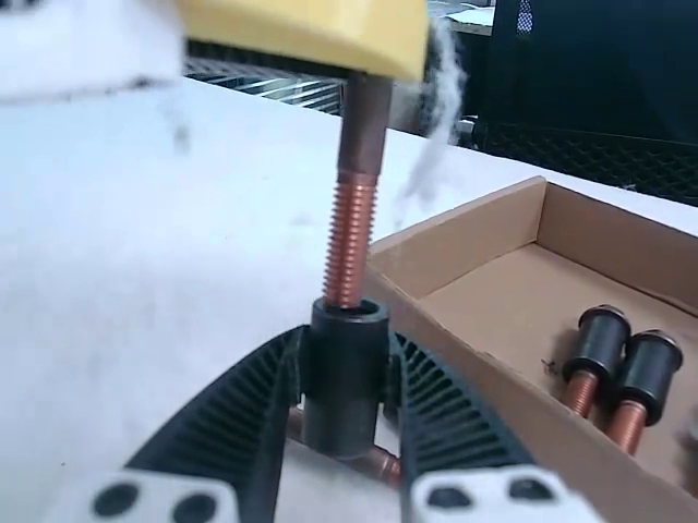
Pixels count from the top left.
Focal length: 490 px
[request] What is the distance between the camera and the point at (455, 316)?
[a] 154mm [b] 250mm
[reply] [b] 250mm
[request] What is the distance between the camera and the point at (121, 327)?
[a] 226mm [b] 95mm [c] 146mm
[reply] [a] 226mm
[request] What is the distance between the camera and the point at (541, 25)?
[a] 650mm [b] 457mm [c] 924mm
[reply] [a] 650mm
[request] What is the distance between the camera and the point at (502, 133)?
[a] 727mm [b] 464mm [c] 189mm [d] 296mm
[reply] [a] 727mm
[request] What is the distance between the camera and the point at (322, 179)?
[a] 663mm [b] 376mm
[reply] [b] 376mm
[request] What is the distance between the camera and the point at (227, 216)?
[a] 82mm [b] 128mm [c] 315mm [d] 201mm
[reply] [c] 315mm
